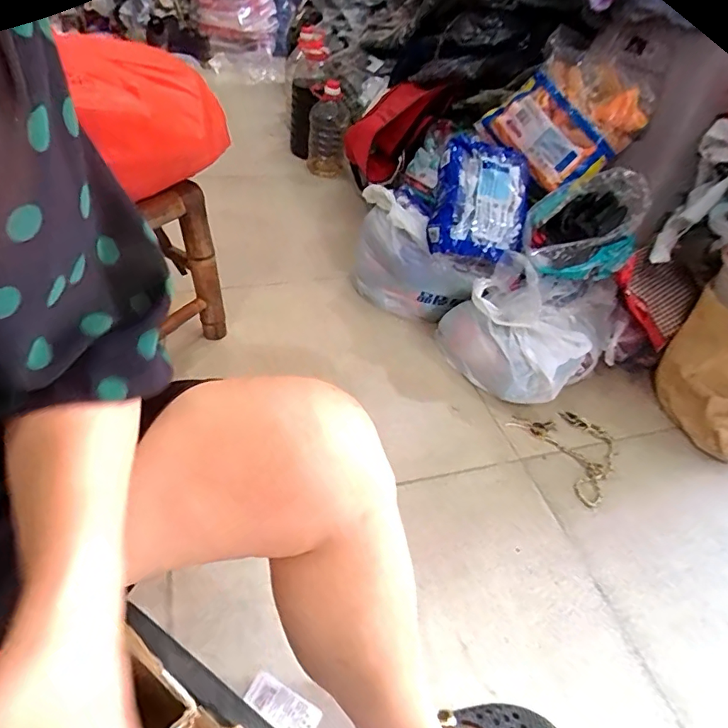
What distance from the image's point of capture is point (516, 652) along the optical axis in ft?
2.164

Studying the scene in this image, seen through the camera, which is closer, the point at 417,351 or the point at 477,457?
the point at 477,457

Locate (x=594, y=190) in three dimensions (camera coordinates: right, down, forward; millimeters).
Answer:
(401, -301, 856)

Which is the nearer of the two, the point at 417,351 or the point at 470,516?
the point at 470,516

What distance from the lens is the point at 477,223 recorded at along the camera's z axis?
93.1 cm

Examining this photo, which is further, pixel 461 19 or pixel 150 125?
pixel 461 19

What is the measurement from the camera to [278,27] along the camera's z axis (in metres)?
2.304

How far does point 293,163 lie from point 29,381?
155.7cm

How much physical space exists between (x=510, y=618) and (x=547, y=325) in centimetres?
52.4

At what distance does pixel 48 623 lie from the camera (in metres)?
0.201

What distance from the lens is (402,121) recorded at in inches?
47.95

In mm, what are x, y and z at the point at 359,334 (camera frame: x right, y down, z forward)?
(-9, -67, 1096)

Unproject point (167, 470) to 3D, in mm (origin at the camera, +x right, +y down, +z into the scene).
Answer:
(-142, 77, 355)

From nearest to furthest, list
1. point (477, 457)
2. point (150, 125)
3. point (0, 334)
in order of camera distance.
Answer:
point (0, 334)
point (150, 125)
point (477, 457)

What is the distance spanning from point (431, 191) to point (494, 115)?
18.9cm

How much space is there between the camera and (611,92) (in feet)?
2.852

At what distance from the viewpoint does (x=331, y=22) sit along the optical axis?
1.743 metres

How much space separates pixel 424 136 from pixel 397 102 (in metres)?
0.163

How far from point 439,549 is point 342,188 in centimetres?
120.4

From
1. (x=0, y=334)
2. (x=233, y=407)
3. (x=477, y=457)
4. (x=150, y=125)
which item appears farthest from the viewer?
(x=477, y=457)

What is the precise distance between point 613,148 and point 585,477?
0.606 m

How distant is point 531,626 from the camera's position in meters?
0.686

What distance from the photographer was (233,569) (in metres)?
0.689
